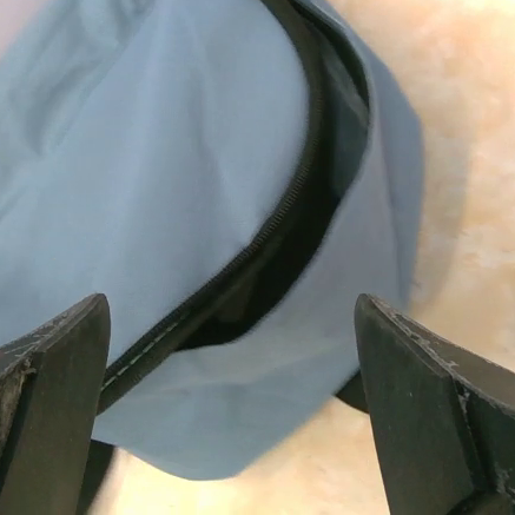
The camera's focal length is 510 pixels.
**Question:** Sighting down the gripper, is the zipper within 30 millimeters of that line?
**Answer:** no

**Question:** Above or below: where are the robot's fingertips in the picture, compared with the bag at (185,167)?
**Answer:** below

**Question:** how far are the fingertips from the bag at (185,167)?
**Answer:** 103 millimeters

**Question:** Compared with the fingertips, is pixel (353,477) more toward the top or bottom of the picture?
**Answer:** bottom

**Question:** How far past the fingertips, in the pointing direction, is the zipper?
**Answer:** 22 millimeters

